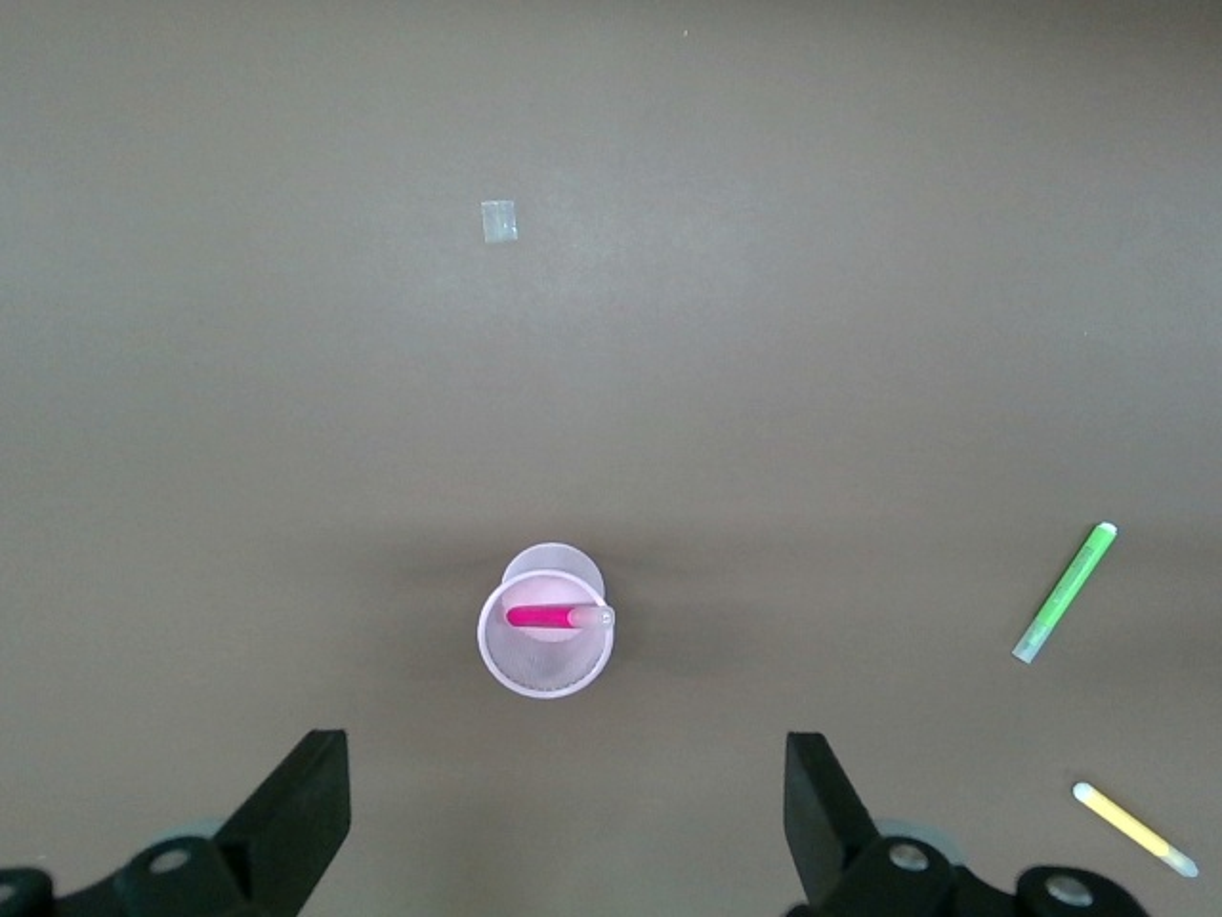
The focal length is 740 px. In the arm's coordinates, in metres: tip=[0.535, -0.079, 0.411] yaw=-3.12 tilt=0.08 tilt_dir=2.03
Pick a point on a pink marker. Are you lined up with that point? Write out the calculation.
Pink marker: pixel (550, 618)
Going straight down, the gripper lands at: (586, 463)
Error right in the image ≈ -0.028 m
Error up in the image ≈ -0.104 m
Image right, in the arm's axes = (cos(yaw), sin(yaw)) = (cos(-3.12), sin(-3.12)) = (-1.000, -0.022)
Image up, in the arm's axes = (-sin(yaw), cos(yaw)) = (0.022, -1.000)
Move = error right · image right + error up · image up = -0.028 · (-1.000, -0.022) + (-0.104) · (0.022, -1.000) = (0.026, 0.105) m
Goal = tip + move = (0.535, -0.079) + (0.026, 0.105) = (0.561, 0.026) m
Distance to move = √(0.026² + 0.105²) = 0.108 m
Lined up (within 0.02 m)? 0.108 ≥ 0.02, so no
